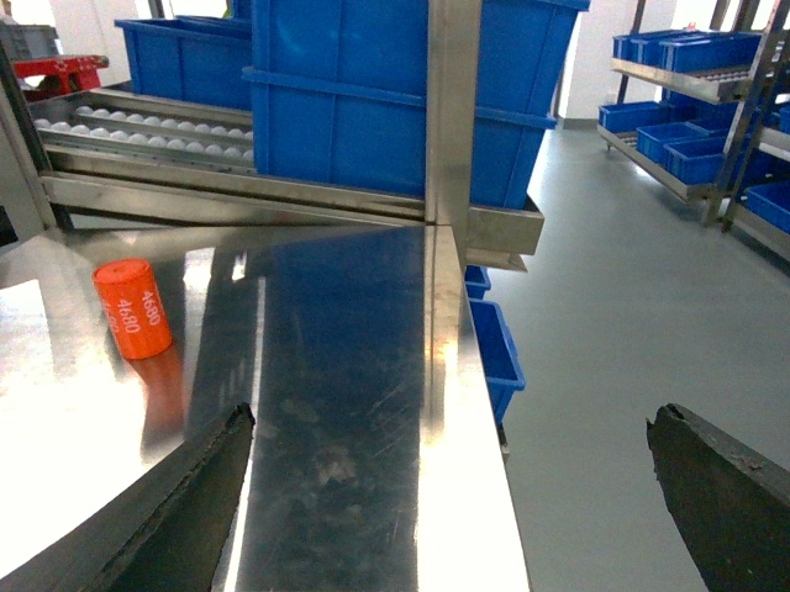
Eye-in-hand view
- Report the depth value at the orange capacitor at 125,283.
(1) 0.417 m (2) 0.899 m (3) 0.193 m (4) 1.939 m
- (1) 0.417 m
